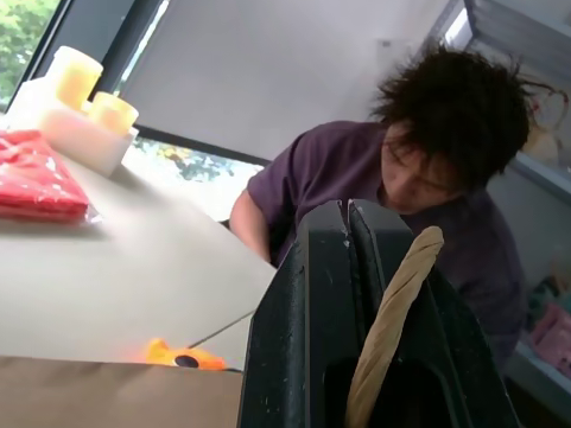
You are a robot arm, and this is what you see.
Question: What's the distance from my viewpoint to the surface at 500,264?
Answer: 31.7 in

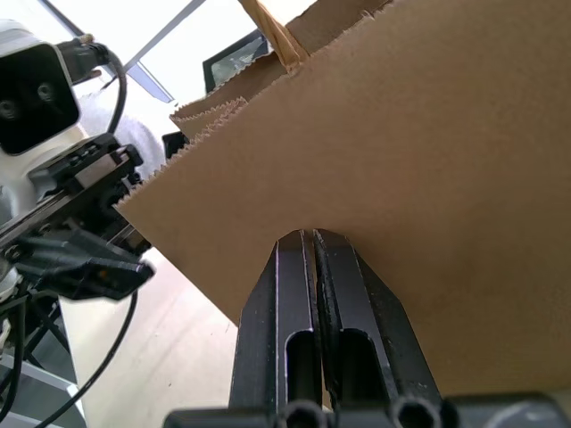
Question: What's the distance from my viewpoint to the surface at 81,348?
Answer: 14.5 in

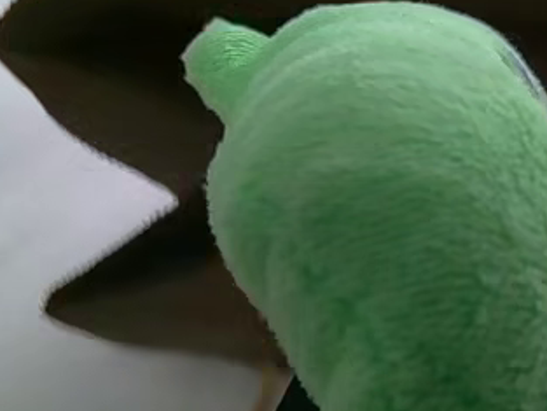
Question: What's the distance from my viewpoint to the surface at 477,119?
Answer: 2.3 in

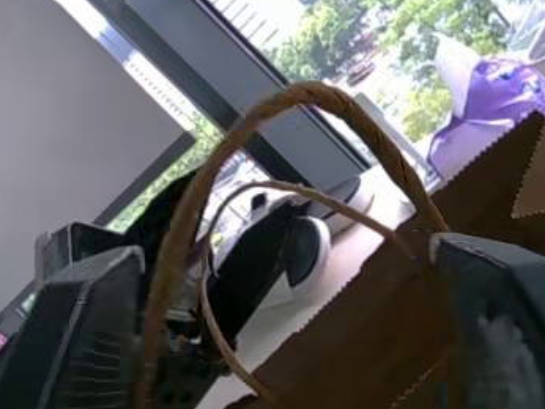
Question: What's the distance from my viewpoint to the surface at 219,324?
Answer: 11.3 in

